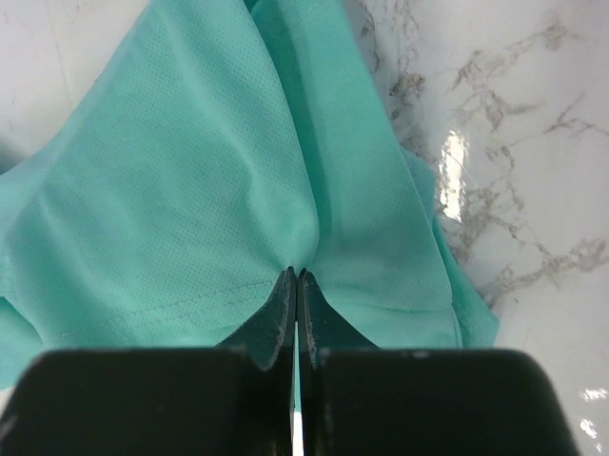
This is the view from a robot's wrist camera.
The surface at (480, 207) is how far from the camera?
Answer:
About 14.9 cm
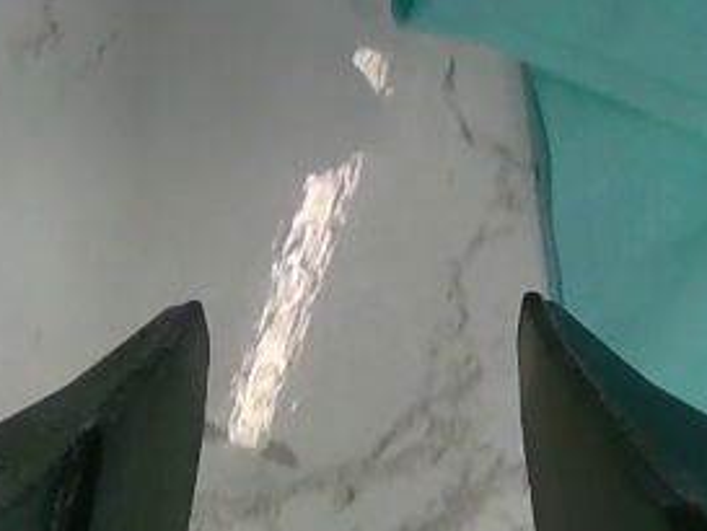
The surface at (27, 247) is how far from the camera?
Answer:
About 17.9 cm
